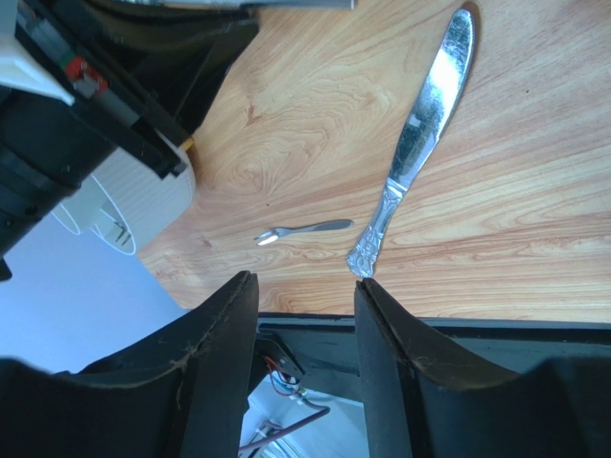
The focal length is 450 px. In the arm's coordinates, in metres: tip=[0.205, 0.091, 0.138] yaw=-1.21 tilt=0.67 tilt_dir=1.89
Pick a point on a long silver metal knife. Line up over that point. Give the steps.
Long silver metal knife: at (443, 86)
Where the gripper would land: (471, 100)
Gap right in the picture ≈ -0.013 m
Gap up in the picture ≈ 0.004 m
Picture right, in the arm's axes = (cos(yaw), sin(yaw)) = (cos(-1.21), sin(-1.21)) = (0.353, -0.936)
Picture up, in the arm's axes = (-sin(yaw), cos(yaw)) = (0.936, 0.353)
Move = gap right · picture right + gap up · picture up = -0.013 · (0.353, -0.936) + 0.004 · (0.936, 0.353) = (-0.001, 0.014) m
New position = tip + move = (0.205, 0.091) + (-0.001, 0.014) = (0.204, 0.105) m
Length of the move = √((-0.001)² + 0.014²) = 0.014 m
Lined up before the move (within 0.02 m)? 0.014 < 0.02, so yes
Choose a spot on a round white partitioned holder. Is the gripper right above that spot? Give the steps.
Round white partitioned holder: at (127, 203)
Where the gripper would land: (471, 100)
Gap right in the picture ≈ -0.219 m
Gap up in the picture ≈ -0.138 m
Picture right, in the arm's axes = (cos(yaw), sin(yaw)) = (cos(-1.21), sin(-1.21)) = (0.353, -0.936)
Picture up, in the arm's axes = (-sin(yaw), cos(yaw)) = (0.936, 0.353)
Move = gap right · picture right + gap up · picture up = -0.219 · (0.353, -0.936) + (-0.138) · (0.936, 0.353) = (-0.206, 0.156) m
New position = tip + move = (0.205, 0.091) + (-0.206, 0.156) = (-0.001, 0.247) m
Length of the move = √((-0.206)² + 0.156²) = 0.258 m
Lined up (within 0.02 m)? 0.258 ≥ 0.02, so no
